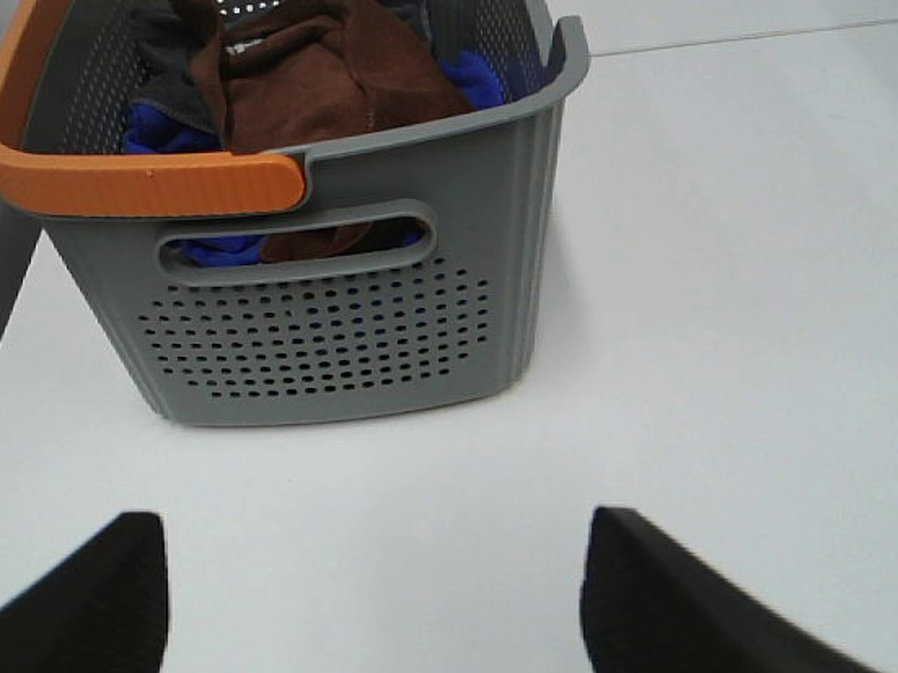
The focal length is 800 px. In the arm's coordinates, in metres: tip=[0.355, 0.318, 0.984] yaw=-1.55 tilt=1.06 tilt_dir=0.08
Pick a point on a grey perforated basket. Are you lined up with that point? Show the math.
Grey perforated basket: pixel (426, 325)
Going straight down, the gripper lands: below the image
Error right in the image ~ 0.012 m
Error up in the image ~ 0.214 m
Image right, in the arm's axes = (cos(yaw), sin(yaw)) = (cos(-1.55), sin(-1.55)) = (0.021, -1.000)
Image up, in the arm's axes = (-sin(yaw), cos(yaw)) = (1.000, 0.021)
Move = error right * image right + error up * image up = 0.012 * (0.021, -1.000) + 0.214 * (1.000, 0.021) = (0.214, -0.008) m
New position = tip + move = (0.355, 0.318) + (0.214, -0.008) = (0.569, 0.310) m
Distance to move = sqrt(0.214**2 + (-0.008)**2) = 0.214 m
Lined up (within 0.02 m)? 0.214 >= 0.02, so no
